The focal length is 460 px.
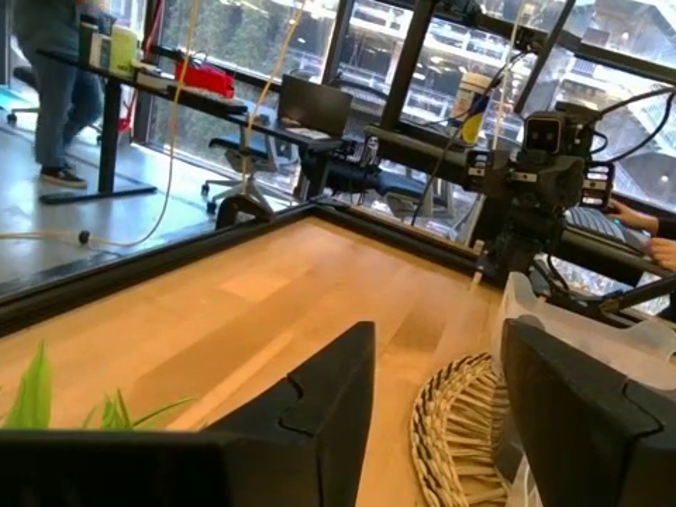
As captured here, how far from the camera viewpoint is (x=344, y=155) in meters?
2.51

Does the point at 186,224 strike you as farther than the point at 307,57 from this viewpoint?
No

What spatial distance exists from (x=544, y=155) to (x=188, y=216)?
9.125 ft

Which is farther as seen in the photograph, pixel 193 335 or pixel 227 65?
pixel 227 65

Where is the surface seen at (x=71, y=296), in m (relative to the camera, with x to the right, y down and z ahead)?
(-0.219, 0.036, 0.399)

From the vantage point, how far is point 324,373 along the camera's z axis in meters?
0.08

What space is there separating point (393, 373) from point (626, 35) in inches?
143.43

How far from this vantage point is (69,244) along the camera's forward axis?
2.34 m

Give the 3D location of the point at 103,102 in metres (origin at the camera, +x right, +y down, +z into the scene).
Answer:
(-1.476, -0.961, 3.050)

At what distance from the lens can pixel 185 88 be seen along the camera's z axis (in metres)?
2.22

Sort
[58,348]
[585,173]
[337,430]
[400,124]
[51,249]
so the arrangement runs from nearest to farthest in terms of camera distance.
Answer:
[337,430], [58,348], [585,173], [400,124], [51,249]

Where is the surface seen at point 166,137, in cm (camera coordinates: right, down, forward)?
(-140.4, -96.3, 394.2)

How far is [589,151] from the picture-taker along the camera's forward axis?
583 mm

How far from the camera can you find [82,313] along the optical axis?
397 mm

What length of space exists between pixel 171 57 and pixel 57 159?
1.44 m

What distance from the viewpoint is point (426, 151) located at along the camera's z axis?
1.09m

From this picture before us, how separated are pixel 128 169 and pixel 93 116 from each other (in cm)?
52.7

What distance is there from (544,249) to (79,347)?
638 millimetres

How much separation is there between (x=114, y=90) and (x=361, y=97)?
1643 millimetres

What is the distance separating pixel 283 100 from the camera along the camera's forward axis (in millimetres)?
2458

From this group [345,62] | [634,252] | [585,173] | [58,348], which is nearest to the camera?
[58,348]

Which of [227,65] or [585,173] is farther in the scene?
[227,65]

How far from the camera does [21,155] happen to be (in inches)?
128.23
